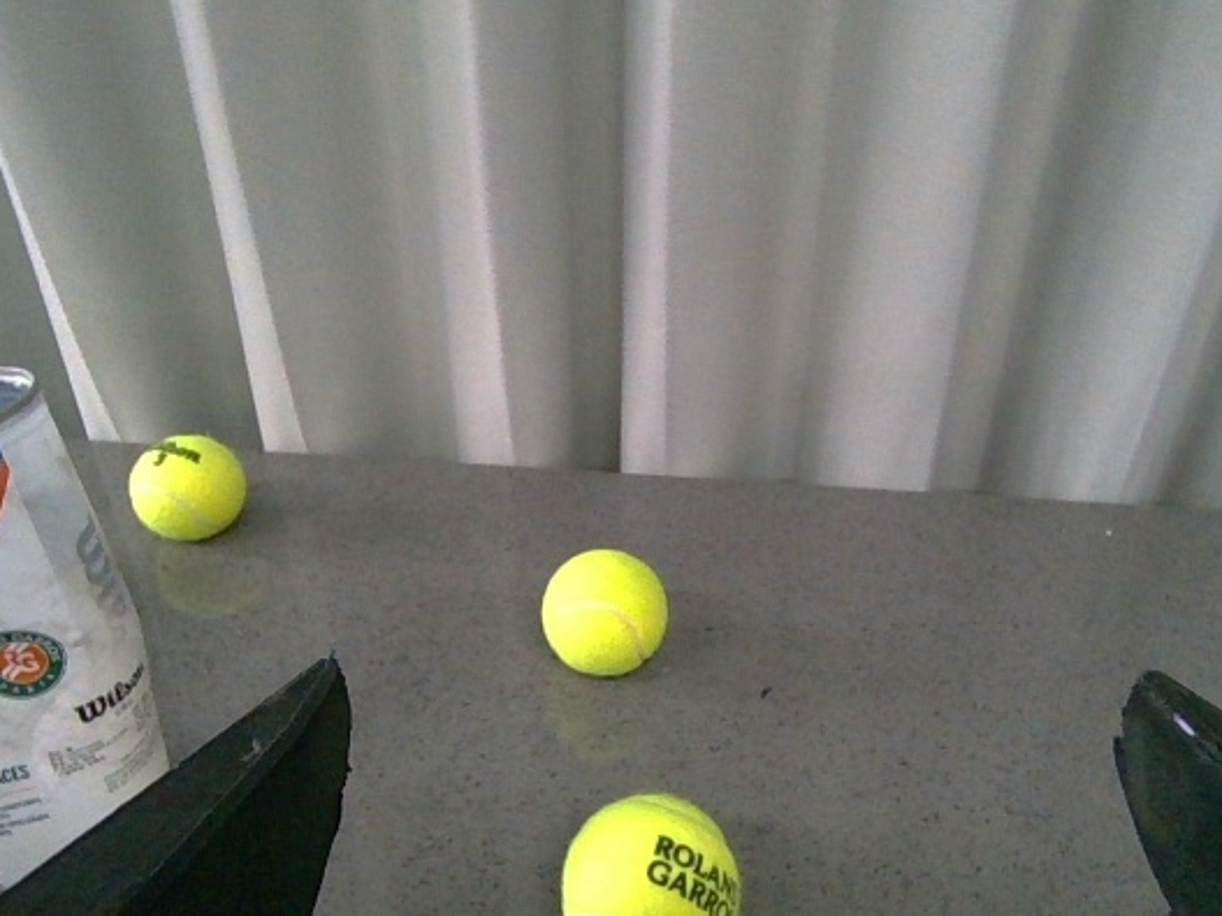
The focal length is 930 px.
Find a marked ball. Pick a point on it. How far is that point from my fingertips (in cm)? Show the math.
Where the fingertips would meet: pixel (715, 691), depth ≈ 10.0 cm
Marked ball: pixel (186, 485), depth ≈ 57.8 cm
Forward = object depth - fingertip depth = 57.8 - 10.0 = 47.8 cm
Right of the fingertips ≈ -29.5 cm
Down from the fingertips ≈ -2.1 cm
Distance = √(forward² + right² + down²) = √(47.8² + (-29.5)² + (-2.1)²) = 56.2 cm
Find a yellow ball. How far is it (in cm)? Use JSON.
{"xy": [650, 884], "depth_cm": 32.8}
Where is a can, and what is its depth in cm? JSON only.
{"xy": [31, 733], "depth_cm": 30.5}
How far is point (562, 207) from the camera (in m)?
0.62
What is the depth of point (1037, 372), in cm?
68.2
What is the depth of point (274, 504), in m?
0.66
